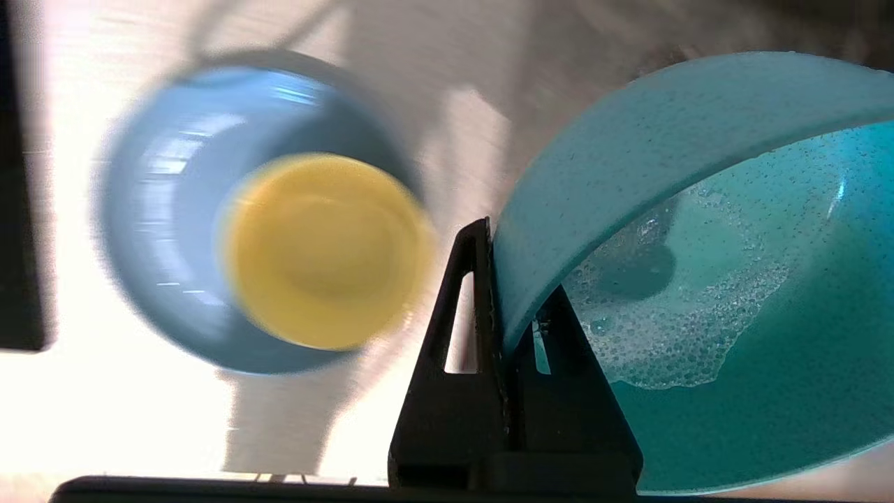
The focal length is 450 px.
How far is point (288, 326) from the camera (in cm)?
26.4
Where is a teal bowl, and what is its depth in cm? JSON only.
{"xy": [700, 210], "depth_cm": 14.5}
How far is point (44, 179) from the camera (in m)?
0.268
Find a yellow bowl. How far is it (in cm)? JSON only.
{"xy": [327, 232], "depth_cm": 27.4}
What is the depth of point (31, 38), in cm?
24.8
